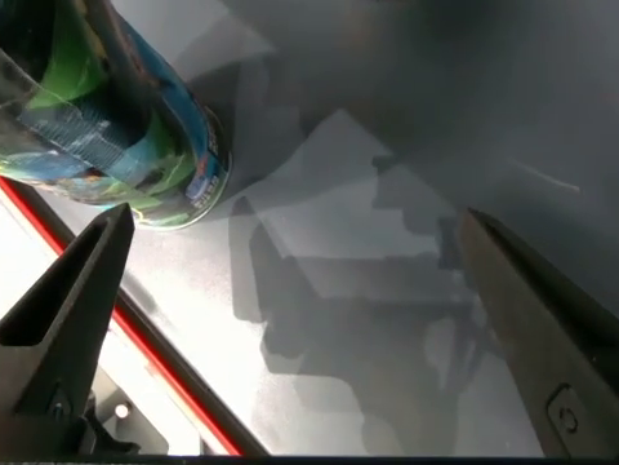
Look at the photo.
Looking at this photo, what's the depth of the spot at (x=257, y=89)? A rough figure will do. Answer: About 230 mm.
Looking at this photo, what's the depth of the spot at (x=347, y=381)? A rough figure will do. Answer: About 214 mm.
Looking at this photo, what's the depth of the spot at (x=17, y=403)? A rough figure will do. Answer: About 61 mm.
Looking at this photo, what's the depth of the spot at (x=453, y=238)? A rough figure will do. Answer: About 223 mm.
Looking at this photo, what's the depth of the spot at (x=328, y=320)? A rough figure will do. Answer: About 217 mm.
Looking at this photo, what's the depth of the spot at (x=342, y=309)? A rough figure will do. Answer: About 218 mm.
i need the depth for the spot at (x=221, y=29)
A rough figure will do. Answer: About 232 mm.
